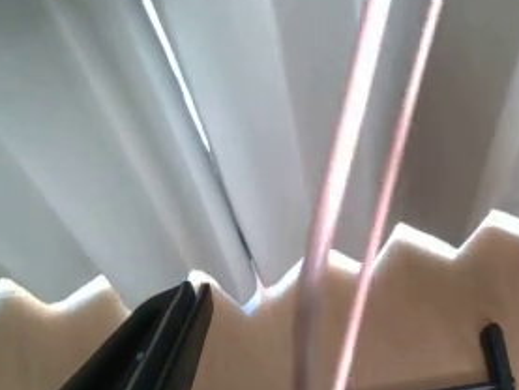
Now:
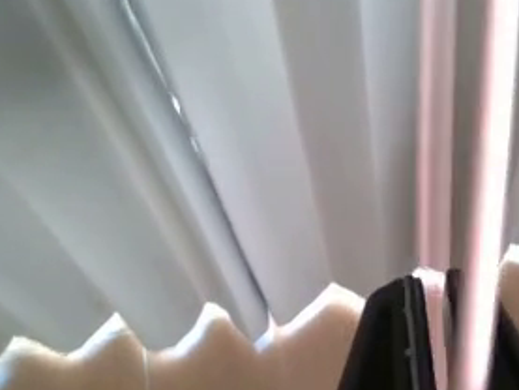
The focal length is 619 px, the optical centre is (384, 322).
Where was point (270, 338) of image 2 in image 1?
[258, 300]
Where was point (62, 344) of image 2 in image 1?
[47, 294]
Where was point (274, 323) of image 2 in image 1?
[261, 285]
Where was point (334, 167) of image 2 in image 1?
[319, 126]
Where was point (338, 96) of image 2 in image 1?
[324, 56]
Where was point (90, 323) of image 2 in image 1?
[75, 278]
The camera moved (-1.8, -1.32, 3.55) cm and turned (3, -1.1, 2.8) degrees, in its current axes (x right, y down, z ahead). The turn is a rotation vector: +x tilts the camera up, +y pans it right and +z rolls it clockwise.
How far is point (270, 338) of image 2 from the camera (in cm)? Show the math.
Match in image 1: (258, 300)
Lens distortion: small
Without the rotation = (258, 300) rotated by (-3, 1.1, -2.8) degrees = (270, 338)
Parallax in x = 270 − 270 = 0 px, too small to triangulate
Depth ≈ 120.6 cm
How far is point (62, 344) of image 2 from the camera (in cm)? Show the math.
Match in image 1: (47, 294)
Lens distortion: small
Without the rotation = (47, 294) rotated by (-3, 1.1, -2.8) degrees = (62, 343)
Parallax in y = 343 − 344 = -1 px, too small to triangulate
Depth ≈ 107.2 cm
